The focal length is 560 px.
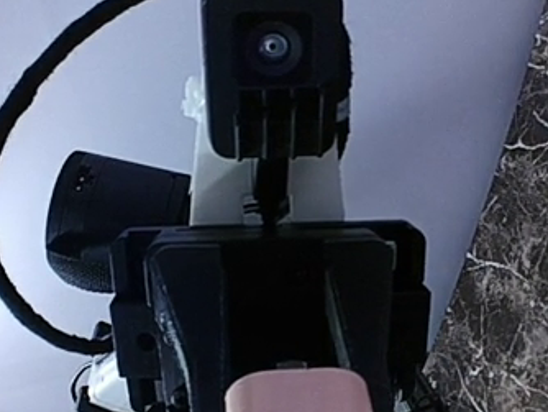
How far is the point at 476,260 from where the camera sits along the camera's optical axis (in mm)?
728

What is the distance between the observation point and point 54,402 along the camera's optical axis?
81.1 centimetres

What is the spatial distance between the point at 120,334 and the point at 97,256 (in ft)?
0.26

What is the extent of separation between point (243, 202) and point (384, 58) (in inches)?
23.96

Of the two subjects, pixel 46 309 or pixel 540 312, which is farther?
pixel 46 309

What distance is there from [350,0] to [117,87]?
329 millimetres

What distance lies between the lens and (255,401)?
0.299 feet

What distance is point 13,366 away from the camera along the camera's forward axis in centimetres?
79.1

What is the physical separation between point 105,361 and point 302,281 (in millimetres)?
325

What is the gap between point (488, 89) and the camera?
75.3 cm

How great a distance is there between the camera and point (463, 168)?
30.55 inches

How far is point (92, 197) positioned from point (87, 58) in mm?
526

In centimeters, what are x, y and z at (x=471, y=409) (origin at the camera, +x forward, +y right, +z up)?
(63.5, 24.4, -25.1)

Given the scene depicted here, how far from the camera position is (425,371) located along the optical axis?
2.577 feet

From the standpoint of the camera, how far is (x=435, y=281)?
813 mm

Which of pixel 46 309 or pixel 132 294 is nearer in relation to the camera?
pixel 132 294

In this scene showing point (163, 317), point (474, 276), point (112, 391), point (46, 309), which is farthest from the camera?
point (46, 309)

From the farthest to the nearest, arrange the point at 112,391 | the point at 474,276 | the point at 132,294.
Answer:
the point at 474,276 → the point at 112,391 → the point at 132,294

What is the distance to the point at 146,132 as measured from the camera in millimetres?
732

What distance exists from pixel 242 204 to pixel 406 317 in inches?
2.64

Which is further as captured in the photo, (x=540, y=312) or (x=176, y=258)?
(x=540, y=312)

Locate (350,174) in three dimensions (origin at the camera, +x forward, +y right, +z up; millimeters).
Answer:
(767, 104, 43)

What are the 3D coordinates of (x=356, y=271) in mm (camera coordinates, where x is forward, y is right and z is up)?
(146, 22, -17)
